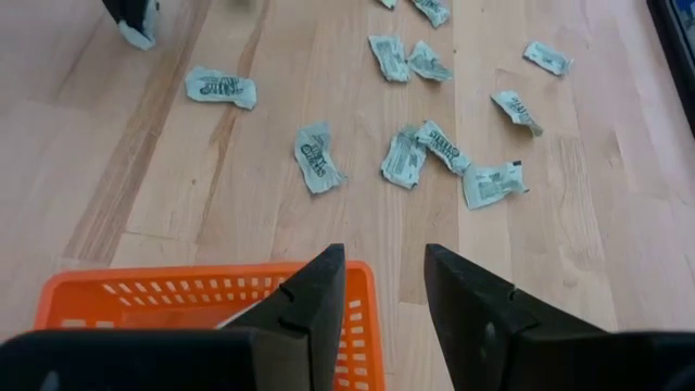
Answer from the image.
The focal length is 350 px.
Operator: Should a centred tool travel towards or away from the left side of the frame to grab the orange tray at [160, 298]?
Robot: towards
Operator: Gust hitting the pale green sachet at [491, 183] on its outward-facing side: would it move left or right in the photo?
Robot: left
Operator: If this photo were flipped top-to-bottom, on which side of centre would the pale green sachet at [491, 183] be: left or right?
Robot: right
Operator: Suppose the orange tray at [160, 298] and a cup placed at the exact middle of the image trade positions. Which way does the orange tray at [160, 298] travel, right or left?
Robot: right
